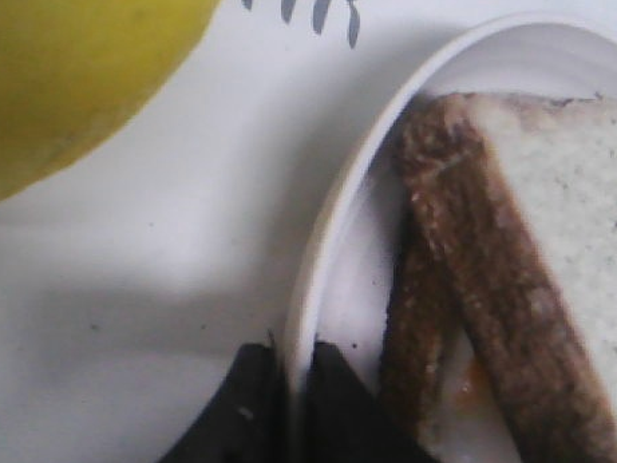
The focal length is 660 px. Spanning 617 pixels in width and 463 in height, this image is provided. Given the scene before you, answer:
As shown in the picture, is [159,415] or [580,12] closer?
[159,415]

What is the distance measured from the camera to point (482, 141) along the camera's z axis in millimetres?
128

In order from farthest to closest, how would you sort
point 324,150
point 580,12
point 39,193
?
point 580,12, point 324,150, point 39,193

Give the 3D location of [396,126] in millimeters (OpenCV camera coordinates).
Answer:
(19, -22, 142)

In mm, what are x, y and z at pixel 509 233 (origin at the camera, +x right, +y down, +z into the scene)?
(37, 0, 124)

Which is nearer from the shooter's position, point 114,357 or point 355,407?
point 355,407

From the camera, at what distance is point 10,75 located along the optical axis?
0.069 meters

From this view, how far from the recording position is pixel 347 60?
0.177 meters

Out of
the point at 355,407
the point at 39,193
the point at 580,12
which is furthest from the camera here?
the point at 580,12

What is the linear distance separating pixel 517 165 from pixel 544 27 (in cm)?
6.3

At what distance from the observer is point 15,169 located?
0.265 ft

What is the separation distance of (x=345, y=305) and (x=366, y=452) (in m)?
0.074

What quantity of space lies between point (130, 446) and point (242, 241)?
0.158 ft

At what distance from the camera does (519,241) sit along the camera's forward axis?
124 millimetres

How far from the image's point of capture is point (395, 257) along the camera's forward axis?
158 mm

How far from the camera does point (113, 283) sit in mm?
125

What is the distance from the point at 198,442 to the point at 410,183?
0.247 ft

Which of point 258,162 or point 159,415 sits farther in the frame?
point 258,162

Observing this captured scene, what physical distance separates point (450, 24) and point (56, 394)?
0.515 ft

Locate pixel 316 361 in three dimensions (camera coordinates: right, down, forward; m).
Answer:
(0.001, 0.021, 0.107)

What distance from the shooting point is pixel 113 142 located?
12.8 centimetres

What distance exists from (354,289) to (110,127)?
3.14 inches

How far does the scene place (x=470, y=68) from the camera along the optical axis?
0.543ft
